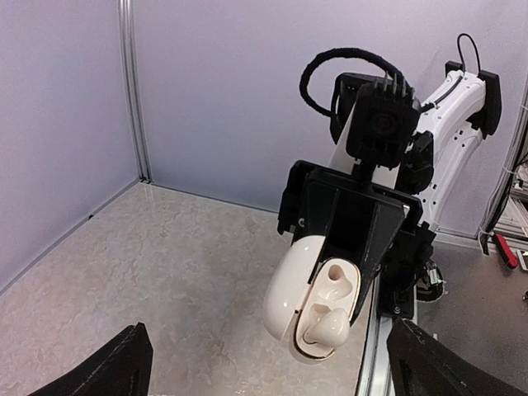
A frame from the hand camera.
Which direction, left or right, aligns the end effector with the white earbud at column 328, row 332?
Right
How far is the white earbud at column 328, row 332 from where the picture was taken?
108 mm
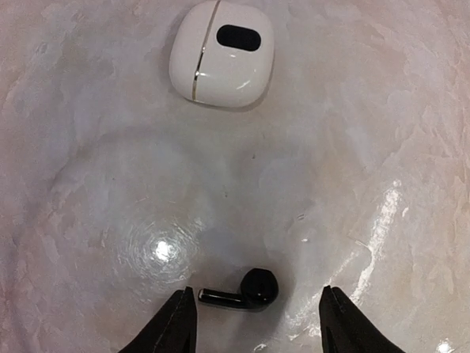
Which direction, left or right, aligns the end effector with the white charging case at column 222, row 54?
Left
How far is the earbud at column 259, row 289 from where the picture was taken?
105 mm
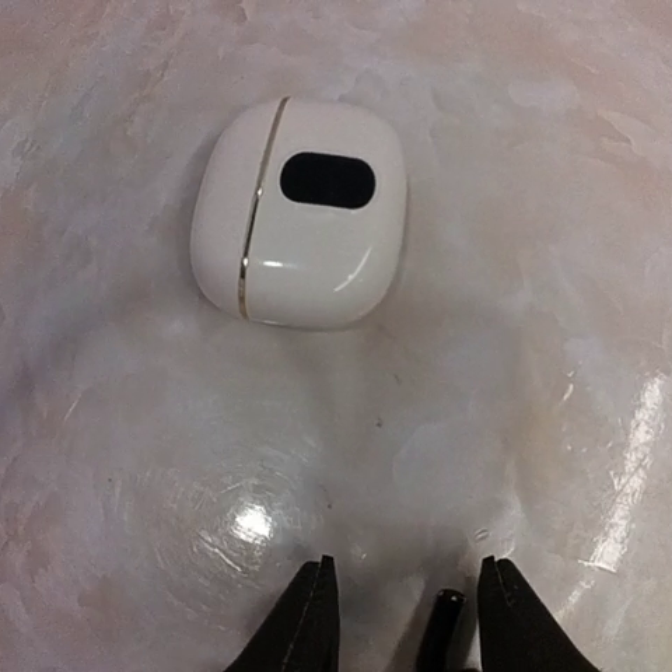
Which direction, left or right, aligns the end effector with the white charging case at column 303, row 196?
Left
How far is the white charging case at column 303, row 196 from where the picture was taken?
92 mm
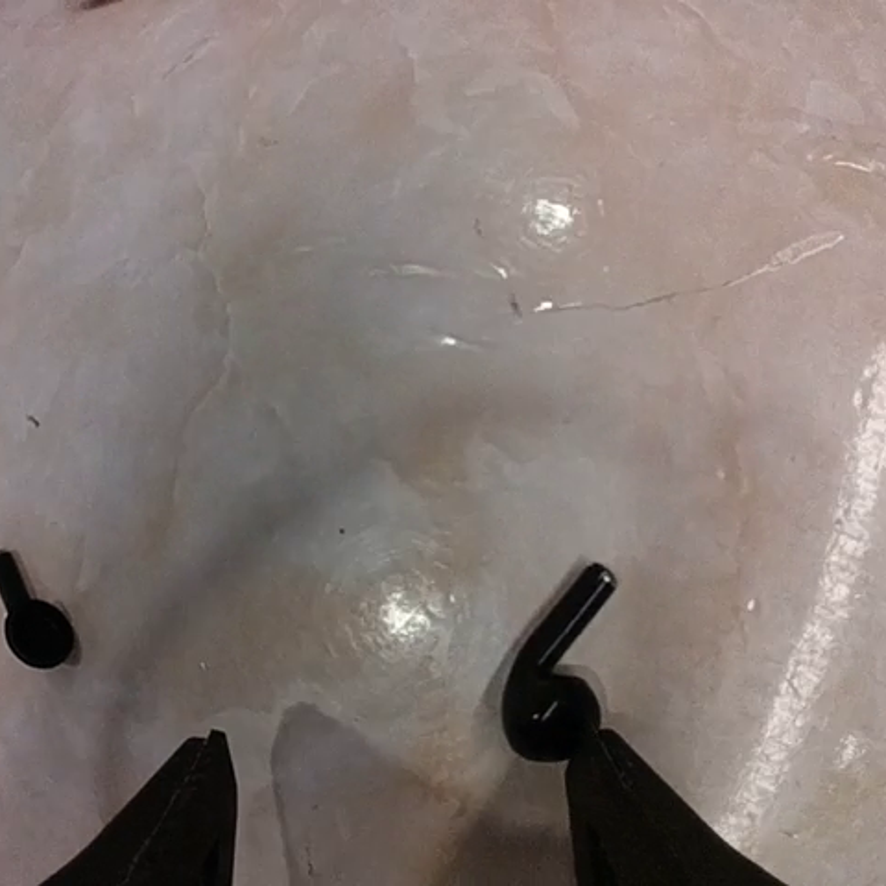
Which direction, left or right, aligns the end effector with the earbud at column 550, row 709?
Right
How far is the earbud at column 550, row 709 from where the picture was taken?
98 mm
